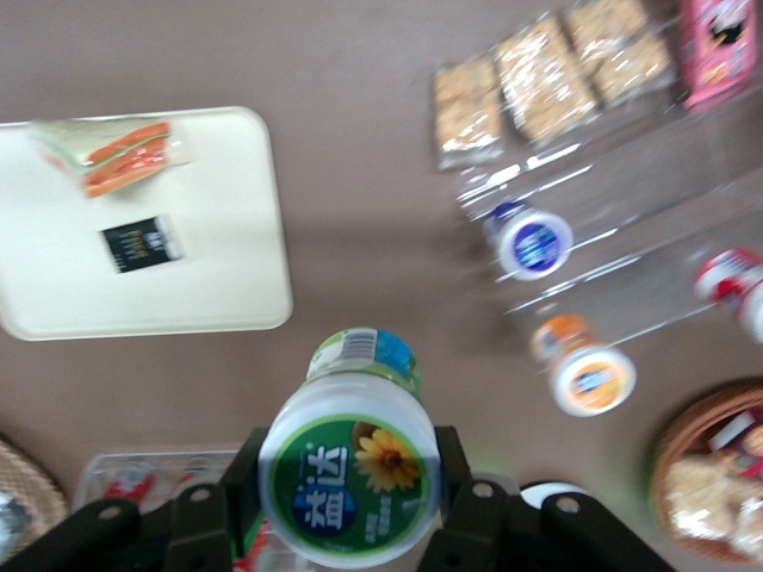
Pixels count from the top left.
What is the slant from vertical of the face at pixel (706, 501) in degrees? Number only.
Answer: 81
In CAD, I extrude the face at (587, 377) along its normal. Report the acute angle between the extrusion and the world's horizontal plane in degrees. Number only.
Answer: 86
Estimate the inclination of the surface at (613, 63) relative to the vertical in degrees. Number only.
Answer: 60
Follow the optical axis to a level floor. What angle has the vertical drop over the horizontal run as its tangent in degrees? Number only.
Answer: 71
